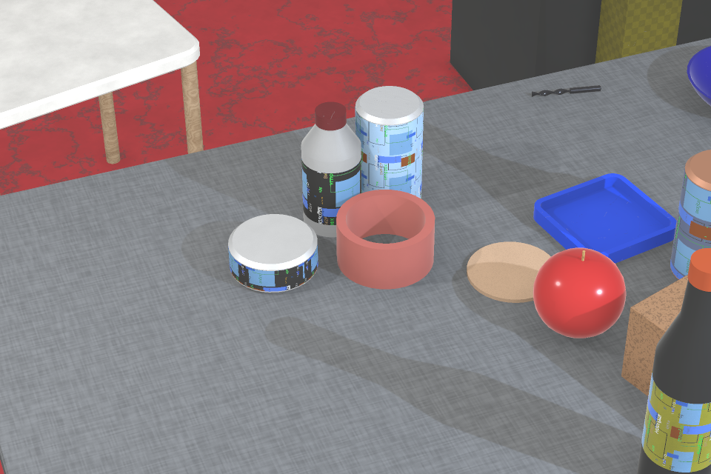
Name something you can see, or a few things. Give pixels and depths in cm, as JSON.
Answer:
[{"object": "bottle", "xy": [329, 167], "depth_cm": 149.1}]

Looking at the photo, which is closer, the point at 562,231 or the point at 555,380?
the point at 555,380

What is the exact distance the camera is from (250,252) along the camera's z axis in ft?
4.82

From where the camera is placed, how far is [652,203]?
1559 mm

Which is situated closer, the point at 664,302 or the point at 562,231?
the point at 664,302

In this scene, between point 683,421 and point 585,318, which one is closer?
point 683,421

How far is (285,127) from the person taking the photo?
3.28 metres

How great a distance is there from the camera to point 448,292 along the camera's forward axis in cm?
147.6

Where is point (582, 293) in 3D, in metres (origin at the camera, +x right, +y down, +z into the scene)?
(0.199, 0.050, 1.374)

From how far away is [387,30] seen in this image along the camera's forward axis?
3.59 metres

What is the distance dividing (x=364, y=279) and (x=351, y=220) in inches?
2.63

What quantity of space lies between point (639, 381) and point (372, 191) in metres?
0.33

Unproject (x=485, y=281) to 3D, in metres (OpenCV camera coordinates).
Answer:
(0.123, 0.042, 1.481)

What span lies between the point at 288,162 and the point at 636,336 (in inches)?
18.22

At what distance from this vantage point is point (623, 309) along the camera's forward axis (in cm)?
140.4

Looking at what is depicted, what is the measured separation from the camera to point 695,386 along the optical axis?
1182 mm

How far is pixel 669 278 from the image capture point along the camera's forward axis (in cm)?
149.0

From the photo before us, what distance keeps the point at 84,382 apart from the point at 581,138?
611 mm
